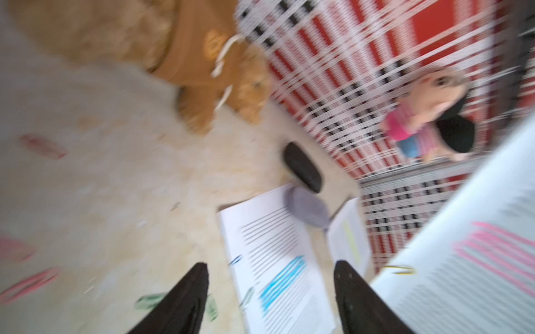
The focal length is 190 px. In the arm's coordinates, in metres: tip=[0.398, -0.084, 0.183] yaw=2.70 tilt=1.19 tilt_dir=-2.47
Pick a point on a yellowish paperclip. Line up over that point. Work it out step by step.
Yellowish paperclip: pixel (400, 269)
Where the gripper would land: (148, 275)
Offset right in the picture ≈ 0.253 m
Offset up in the picture ≈ 0.008 m
Picture right, in the arm's axes = (cos(yaw), sin(yaw)) = (cos(2.70), sin(2.70)) = (-0.904, 0.427)
Picture up, in the arm's axes = (-sin(yaw), cos(yaw)) = (-0.427, -0.904)
Move = offset right · picture right + offset up · picture up = 0.253 · (-0.904, 0.427) + 0.008 · (-0.427, -0.904) = (-0.232, 0.101) m
Goal = tip + move = (0.398, -0.084) + (-0.232, 0.101) = (0.166, 0.017) m
Length of the move = √((-0.232)² + 0.101²) = 0.253 m
Lined up before the move (within 0.02 m)? 0.253 ≥ 0.02, so no
